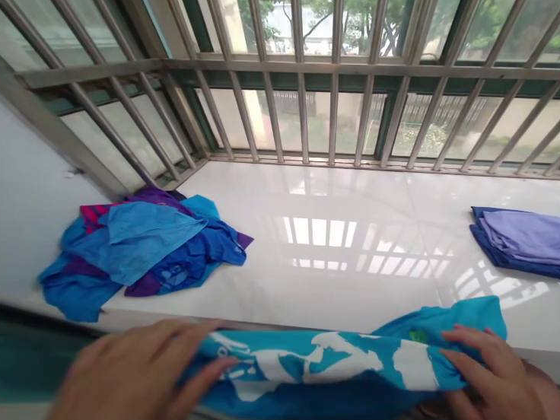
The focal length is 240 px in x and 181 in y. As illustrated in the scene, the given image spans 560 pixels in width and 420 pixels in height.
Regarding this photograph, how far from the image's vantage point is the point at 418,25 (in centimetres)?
44.5

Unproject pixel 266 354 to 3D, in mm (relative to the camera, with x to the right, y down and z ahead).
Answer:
(-10, 218, 302)

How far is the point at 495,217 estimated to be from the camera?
543 mm

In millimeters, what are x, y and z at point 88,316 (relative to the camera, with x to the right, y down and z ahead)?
(-380, 286, 611)

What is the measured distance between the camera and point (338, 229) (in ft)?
4.287

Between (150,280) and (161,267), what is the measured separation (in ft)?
0.129

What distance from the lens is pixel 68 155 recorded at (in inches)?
23.49

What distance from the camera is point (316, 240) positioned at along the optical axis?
4.896 ft

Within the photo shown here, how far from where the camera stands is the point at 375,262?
73.66 inches

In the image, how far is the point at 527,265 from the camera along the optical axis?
0.438 metres

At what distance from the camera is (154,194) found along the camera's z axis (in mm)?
780

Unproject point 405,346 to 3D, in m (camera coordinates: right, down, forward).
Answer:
(0.159, 0.226, 0.291)

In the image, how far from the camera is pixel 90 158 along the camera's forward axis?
623 millimetres

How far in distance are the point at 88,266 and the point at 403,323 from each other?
0.641 m
